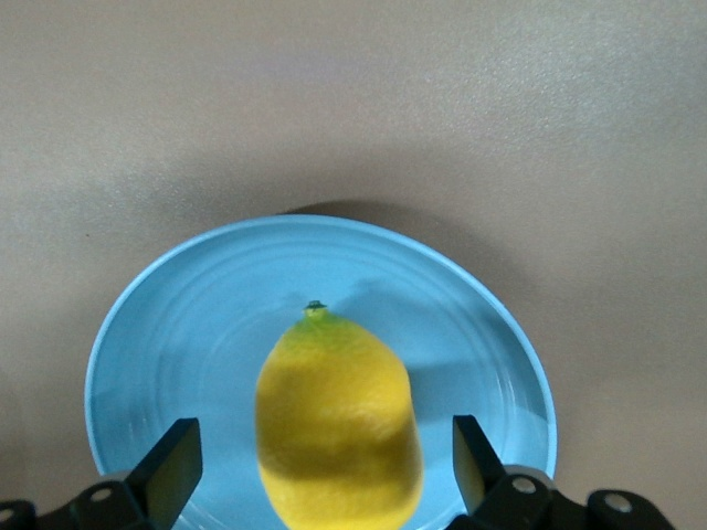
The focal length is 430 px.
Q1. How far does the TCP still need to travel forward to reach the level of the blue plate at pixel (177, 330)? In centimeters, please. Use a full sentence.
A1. The approach depth from the fingertips to the blue plate at pixel (177, 330) is about 2.7cm.

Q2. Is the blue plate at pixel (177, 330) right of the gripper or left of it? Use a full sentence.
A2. In this image, the blue plate at pixel (177, 330) sits on the gripper's left.

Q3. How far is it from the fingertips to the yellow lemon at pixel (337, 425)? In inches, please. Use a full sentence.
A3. The separation between the fingertips and the yellow lemon at pixel (337, 425) measures 1.3in.

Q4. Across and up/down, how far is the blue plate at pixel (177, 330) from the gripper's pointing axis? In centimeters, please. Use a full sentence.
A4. The in-plane displacement from the gripper axis to the blue plate at pixel (177, 330) amounts to 6.7cm left and 2.9cm up.

